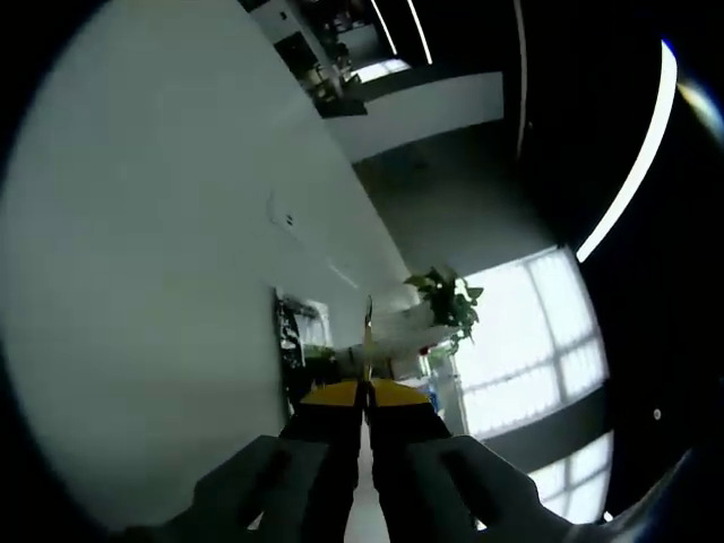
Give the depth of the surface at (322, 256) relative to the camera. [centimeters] 40.3 centimeters
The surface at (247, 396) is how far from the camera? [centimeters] 16.3 centimeters
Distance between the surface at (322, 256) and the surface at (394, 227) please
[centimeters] 255.3 centimeters
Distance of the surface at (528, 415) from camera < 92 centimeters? no
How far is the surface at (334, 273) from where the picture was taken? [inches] 17.0 inches
